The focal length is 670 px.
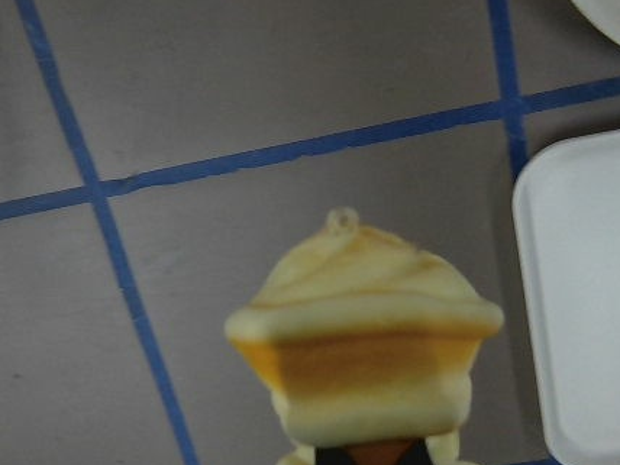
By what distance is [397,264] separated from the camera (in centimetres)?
13.6

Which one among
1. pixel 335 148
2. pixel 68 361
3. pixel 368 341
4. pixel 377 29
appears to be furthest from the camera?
pixel 68 361

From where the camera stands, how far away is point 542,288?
1.268ft

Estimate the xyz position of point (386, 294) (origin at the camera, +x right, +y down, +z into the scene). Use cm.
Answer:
(1.5, 1.2, 12.9)

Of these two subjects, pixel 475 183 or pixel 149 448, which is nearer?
pixel 475 183

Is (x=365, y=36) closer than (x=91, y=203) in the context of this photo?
Yes

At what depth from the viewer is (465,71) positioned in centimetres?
34.6

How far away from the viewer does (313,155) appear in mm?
369

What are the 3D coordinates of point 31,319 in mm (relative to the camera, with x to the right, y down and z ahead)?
(-173, 54, 420)

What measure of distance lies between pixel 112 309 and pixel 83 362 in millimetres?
45

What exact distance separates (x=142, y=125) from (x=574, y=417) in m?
0.313

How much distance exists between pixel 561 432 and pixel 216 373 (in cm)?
21.8

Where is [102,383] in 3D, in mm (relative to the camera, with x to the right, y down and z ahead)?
(-133, 96, 435)

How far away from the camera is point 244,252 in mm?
393

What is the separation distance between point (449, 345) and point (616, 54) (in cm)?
27.0

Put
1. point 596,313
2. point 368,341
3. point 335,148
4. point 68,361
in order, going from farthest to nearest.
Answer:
1. point 68,361
2. point 596,313
3. point 335,148
4. point 368,341

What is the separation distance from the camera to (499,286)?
39.0 cm

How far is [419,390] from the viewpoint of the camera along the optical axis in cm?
13.0

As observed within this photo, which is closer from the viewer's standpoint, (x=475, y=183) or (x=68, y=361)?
(x=475, y=183)

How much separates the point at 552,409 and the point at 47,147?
33.6 centimetres

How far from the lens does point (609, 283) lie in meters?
0.384

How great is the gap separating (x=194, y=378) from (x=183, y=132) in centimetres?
15.9

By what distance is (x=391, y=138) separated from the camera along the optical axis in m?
0.362
